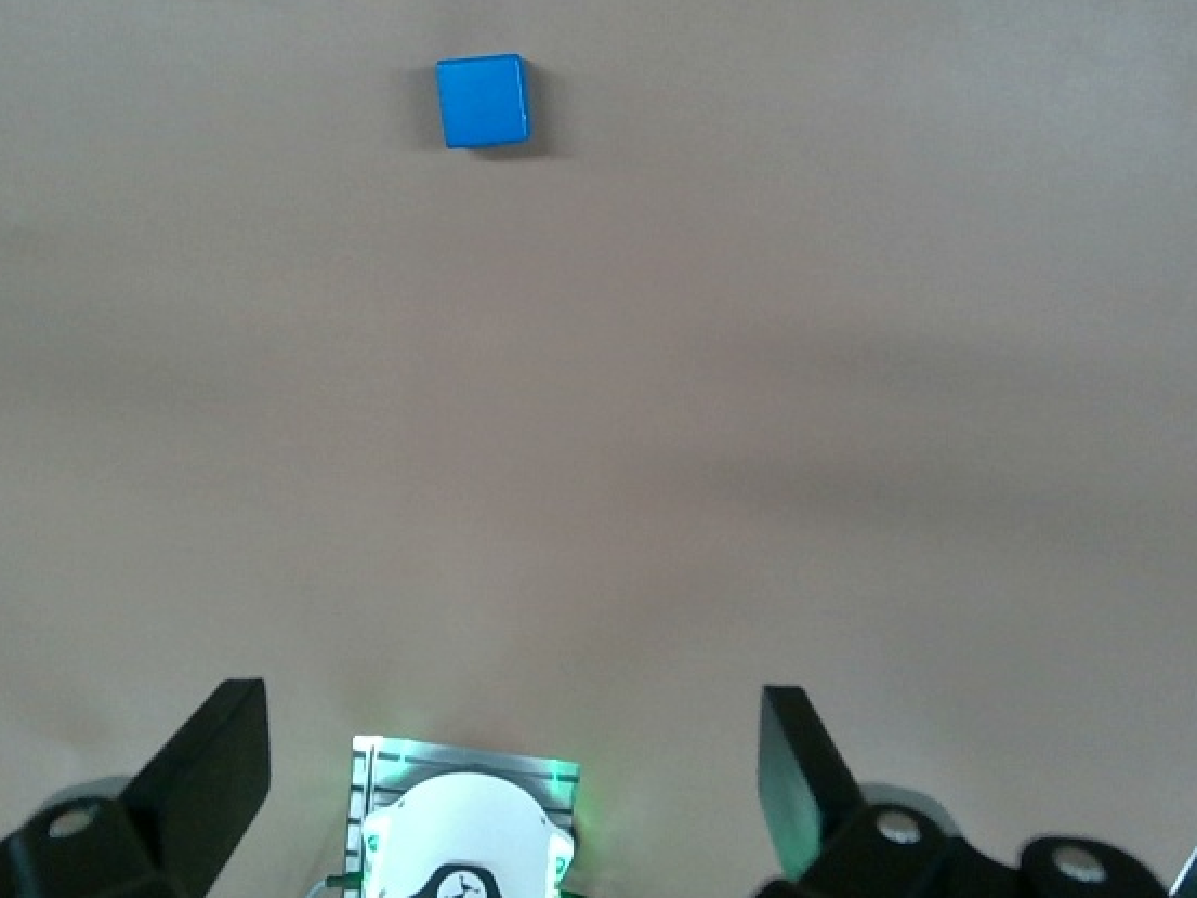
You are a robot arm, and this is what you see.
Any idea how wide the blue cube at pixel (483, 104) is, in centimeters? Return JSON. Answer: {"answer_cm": 5.2}
